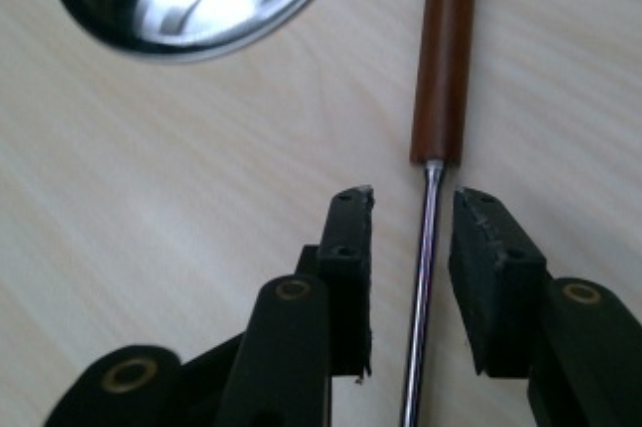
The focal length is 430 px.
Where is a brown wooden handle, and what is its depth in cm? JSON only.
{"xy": [444, 112], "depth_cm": 14.6}
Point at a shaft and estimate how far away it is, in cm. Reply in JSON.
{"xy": [436, 167], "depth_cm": 14.6}
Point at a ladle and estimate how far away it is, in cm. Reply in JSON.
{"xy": [171, 4], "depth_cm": 18.4}
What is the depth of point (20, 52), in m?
0.195
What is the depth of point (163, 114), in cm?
17.7
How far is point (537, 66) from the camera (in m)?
0.155
